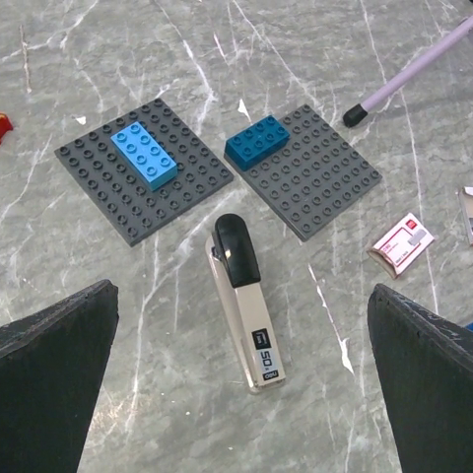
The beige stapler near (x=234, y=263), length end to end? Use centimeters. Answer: 14.5 centimeters.
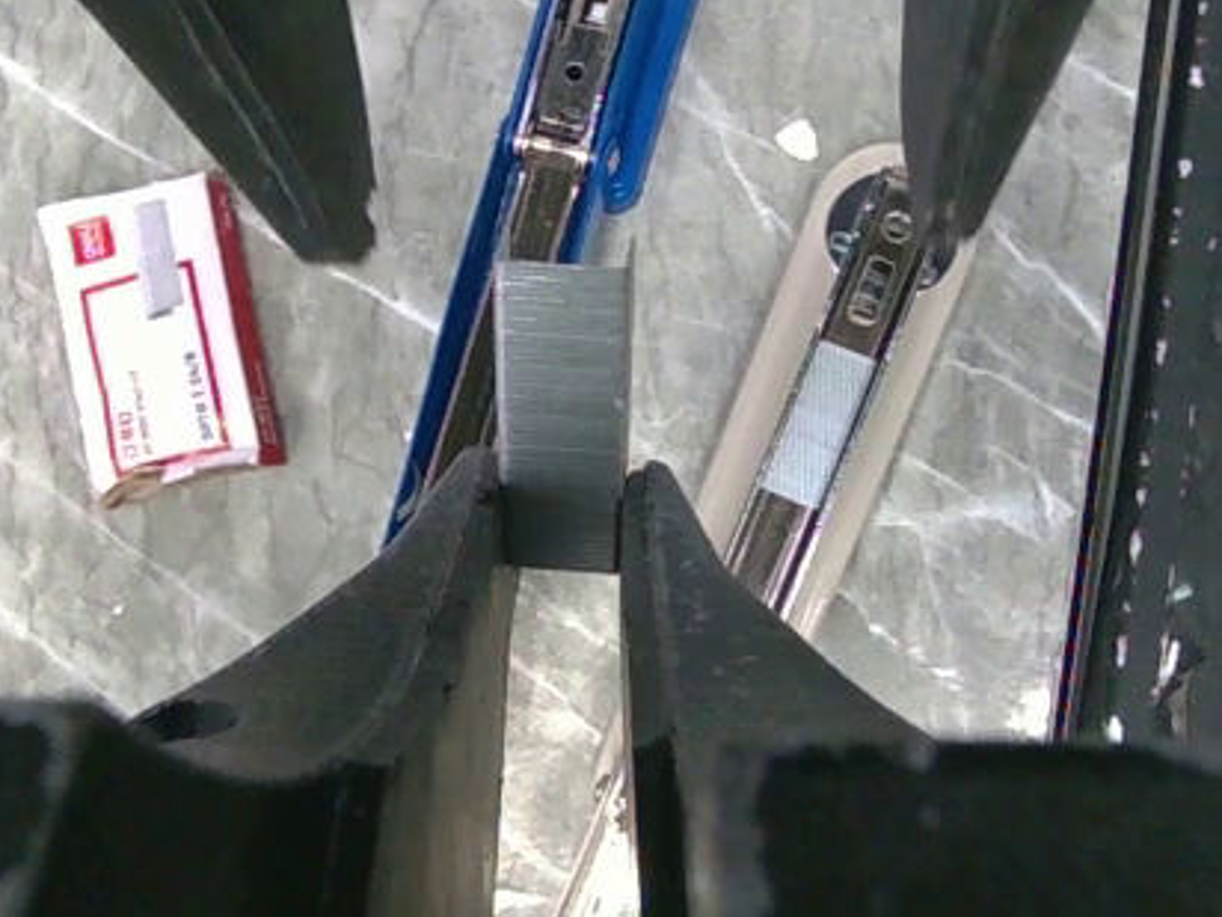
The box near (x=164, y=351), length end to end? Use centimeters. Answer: 6.4 centimeters.
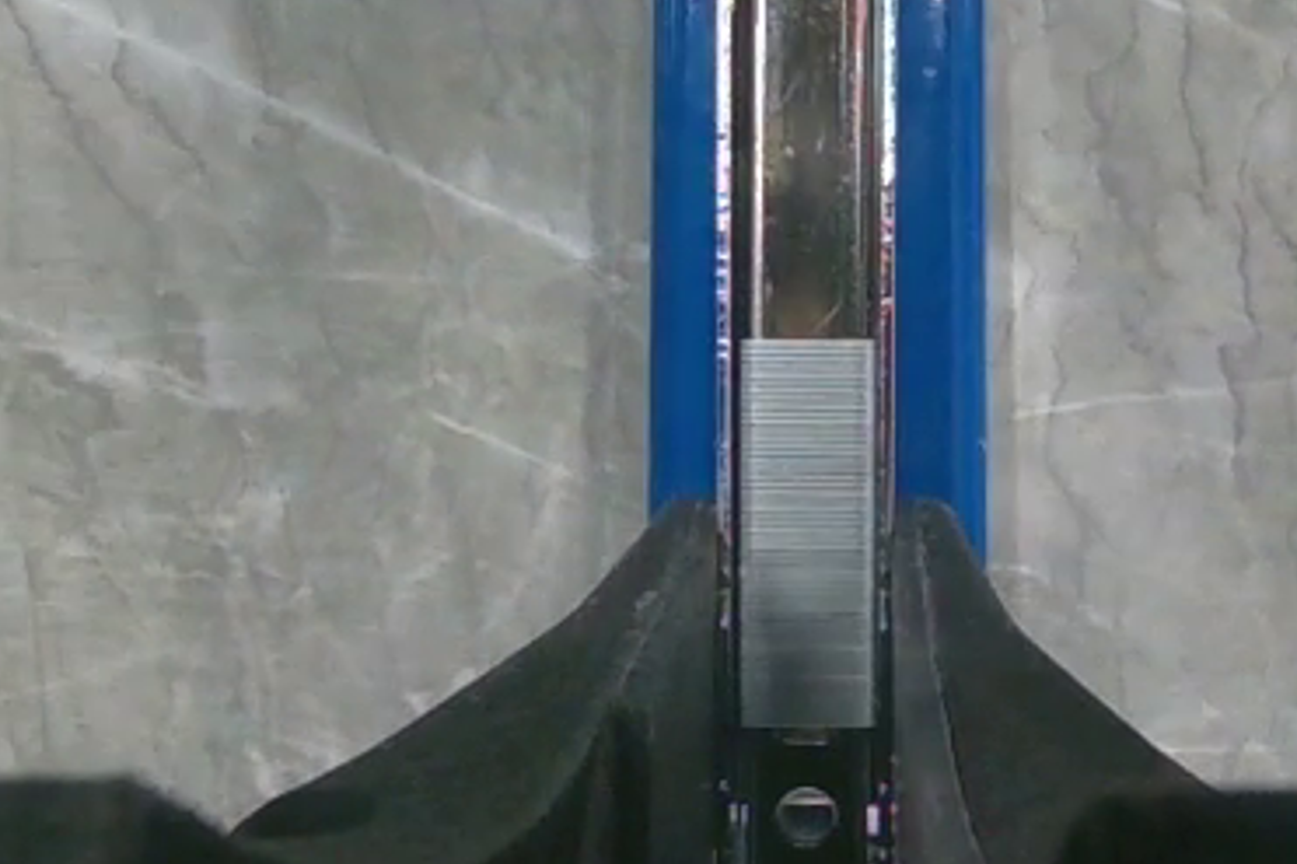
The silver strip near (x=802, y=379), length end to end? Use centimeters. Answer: 3.4 centimeters.
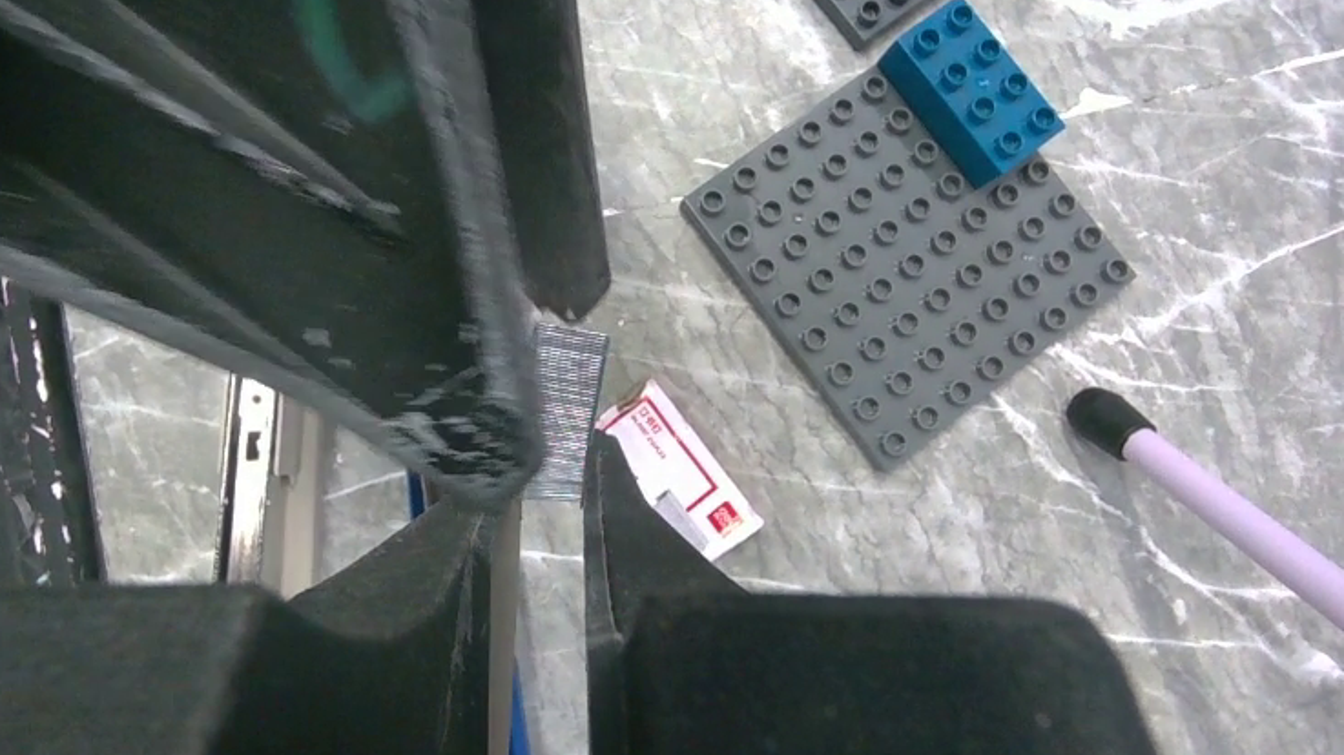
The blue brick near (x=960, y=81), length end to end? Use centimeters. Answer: 6.3 centimeters.
